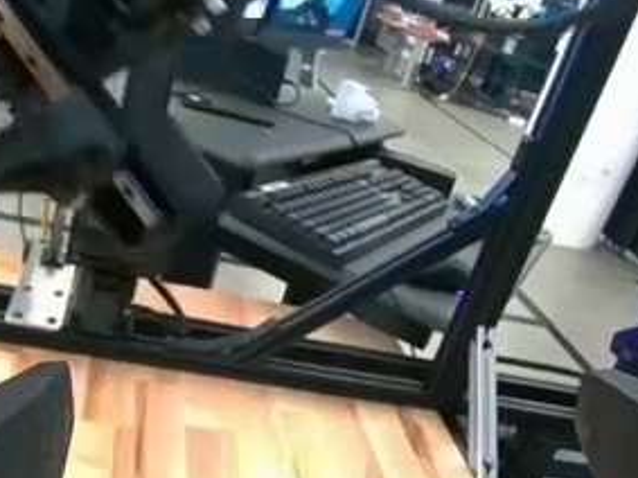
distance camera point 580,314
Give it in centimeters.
355.0 centimeters.
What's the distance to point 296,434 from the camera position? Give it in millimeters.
653 millimeters.
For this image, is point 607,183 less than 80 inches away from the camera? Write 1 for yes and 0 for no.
0
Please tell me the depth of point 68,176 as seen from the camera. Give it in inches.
10.1 inches.
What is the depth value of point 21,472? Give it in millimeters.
85 millimeters.
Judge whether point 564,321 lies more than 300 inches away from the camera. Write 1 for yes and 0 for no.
0
